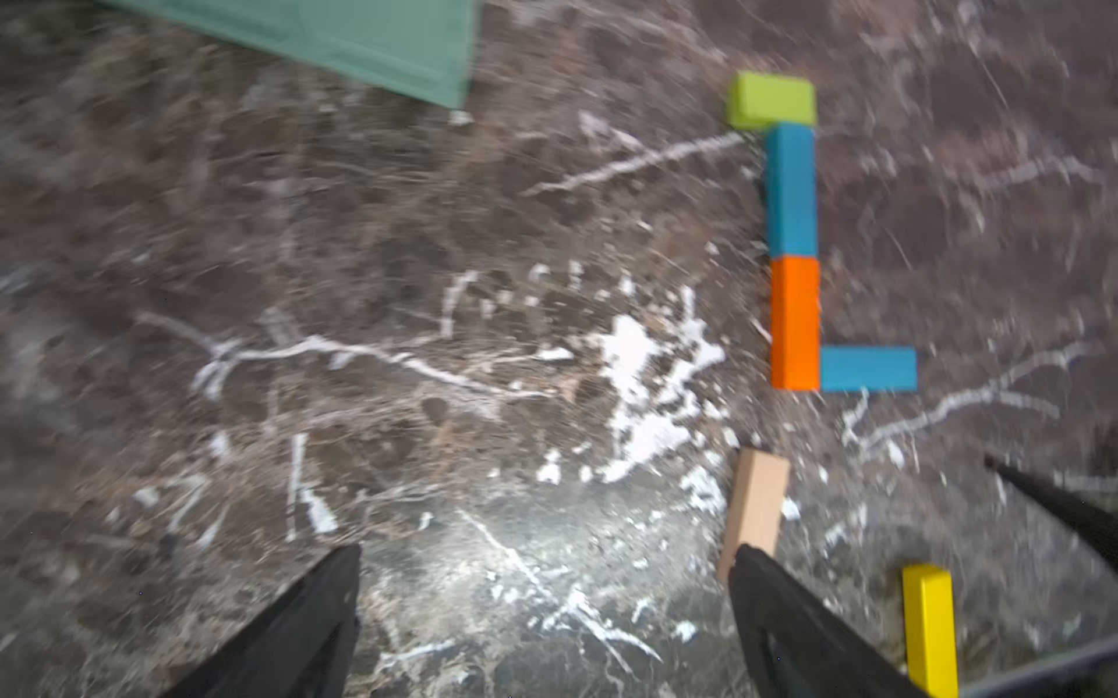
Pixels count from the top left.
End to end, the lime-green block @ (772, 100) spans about 6.5 centimeters.
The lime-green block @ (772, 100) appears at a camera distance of 27.7 centimeters.
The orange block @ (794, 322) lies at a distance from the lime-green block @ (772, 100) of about 14.8 centimeters.
